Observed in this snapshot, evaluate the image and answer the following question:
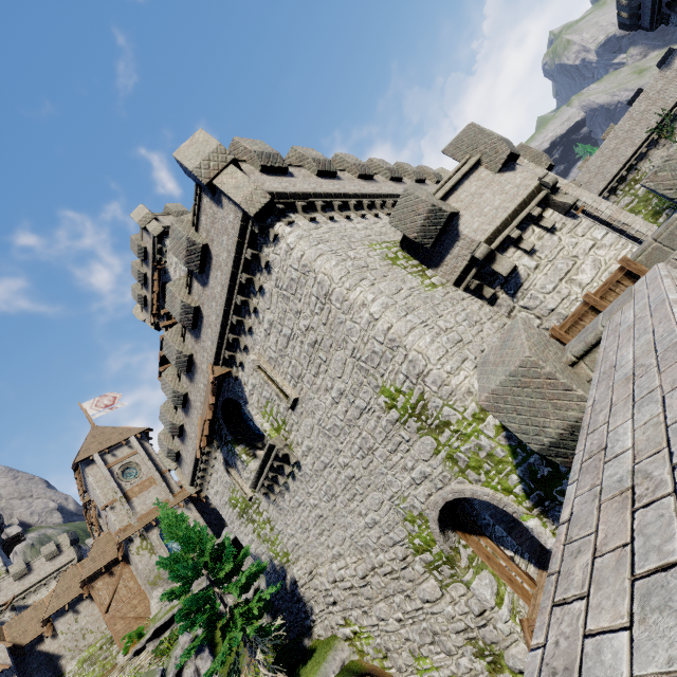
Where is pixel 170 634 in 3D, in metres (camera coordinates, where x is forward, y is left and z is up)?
(23.69, 11.73, -20.69)

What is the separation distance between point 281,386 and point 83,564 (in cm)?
3651

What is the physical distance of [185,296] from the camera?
47.8 ft

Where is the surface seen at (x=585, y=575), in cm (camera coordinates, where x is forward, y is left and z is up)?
(148, -108, -104)

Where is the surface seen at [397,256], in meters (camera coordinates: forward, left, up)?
(12.15, -2.11, 2.94)

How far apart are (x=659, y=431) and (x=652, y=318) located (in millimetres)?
2232

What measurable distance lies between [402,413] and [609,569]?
27.9 feet

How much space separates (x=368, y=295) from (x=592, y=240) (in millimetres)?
7709

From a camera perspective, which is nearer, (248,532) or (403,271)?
(403,271)

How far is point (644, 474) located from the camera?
1.67 meters

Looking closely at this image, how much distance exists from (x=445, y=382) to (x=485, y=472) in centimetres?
252

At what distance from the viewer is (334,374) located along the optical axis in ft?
36.4

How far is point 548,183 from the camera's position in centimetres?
1117

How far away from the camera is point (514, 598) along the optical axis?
977 cm

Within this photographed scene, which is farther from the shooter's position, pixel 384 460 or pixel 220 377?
pixel 220 377

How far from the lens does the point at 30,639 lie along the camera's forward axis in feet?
96.5

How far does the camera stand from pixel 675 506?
4.46ft

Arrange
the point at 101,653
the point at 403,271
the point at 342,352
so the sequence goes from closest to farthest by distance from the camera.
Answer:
the point at 342,352 < the point at 403,271 < the point at 101,653

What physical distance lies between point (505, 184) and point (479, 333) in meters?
5.54

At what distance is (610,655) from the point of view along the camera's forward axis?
1.11 meters

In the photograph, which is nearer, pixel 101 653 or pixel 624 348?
pixel 624 348

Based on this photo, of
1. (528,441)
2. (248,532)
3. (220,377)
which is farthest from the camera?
(248,532)

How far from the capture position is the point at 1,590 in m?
38.9
